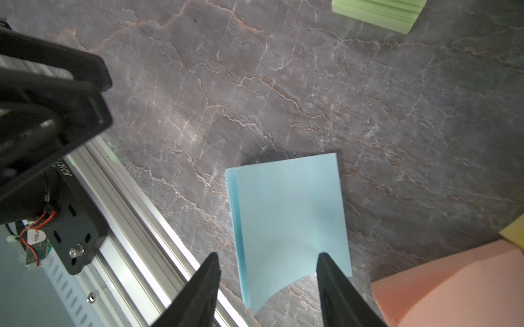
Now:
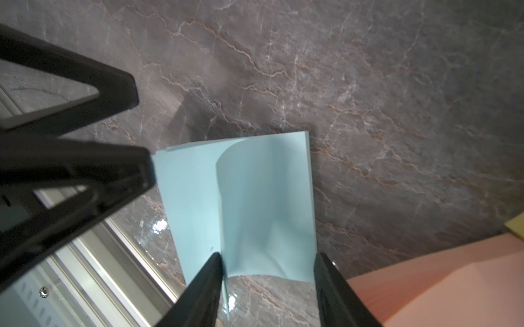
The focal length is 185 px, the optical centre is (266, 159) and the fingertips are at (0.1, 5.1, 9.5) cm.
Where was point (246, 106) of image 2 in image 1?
[291, 139]
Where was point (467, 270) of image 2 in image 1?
[472, 267]
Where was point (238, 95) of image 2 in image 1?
[286, 130]
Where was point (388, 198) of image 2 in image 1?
[407, 212]
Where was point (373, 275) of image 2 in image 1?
[397, 277]
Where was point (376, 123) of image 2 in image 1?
[394, 154]
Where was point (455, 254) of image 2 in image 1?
[462, 256]
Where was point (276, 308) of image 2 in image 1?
[312, 309]
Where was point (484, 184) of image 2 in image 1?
[480, 201]
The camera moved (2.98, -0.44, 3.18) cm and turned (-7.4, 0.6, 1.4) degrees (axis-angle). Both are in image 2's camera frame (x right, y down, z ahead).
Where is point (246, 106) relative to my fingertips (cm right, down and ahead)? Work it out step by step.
Same point in image 1: (291, 139)
Lens distortion: small
Corrected for the turn = (291, 139) rotated by (7.4, -0.6, -1.4) degrees = (289, 114)
Shift in x = 289 - 246 = 43 px
Pixels from centre = 289 - 266 = 23 px
Depth = (focal length * move right - pixels from centre * move ahead) / shift = (185 * 2.98 - 23 * 3.18) / 43 = (551.3 - 73.14) / 43 = 478.16 / 43 = 11.1 cm
Right of the camera ~ -1.2 cm
Down from the camera ~ -3.0 cm
From the fingertips = (right, down, depth) - fingertips = (-1.2, -3.0, 11.1) - (0.1, 5.1, 9.5) = (-1.3, -8.1, 1.6) cm
Between the fingers? no
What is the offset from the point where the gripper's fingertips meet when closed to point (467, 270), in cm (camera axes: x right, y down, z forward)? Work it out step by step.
Same point in image 1: (472, 267)
Lens distortion: small
Corrected for the turn = (472, 267) rotated by (7.4, -0.6, -1.4) degrees = (458, 232)
Shift in y = 232 - 270 = -38 px
Pixels from centre = 232 - 159 = 73 px
Depth = (focal length * move down - pixels from centre * move ahead) / shift = (185 * (-0.44) - 73 * 3.18) / (-38) = (-81.4 - 232.14) / (-38) = -313.54 / (-38) = 8.3 cm
Right of the camera ~ 9.1 cm
Down from the camera ~ 4.7 cm
From the fingertips = (right, down, depth) - fingertips = (9.1, 4.7, 8.3) - (0.1, 5.1, 9.5) = (9.0, -0.4, -1.2) cm
Between the fingers? no
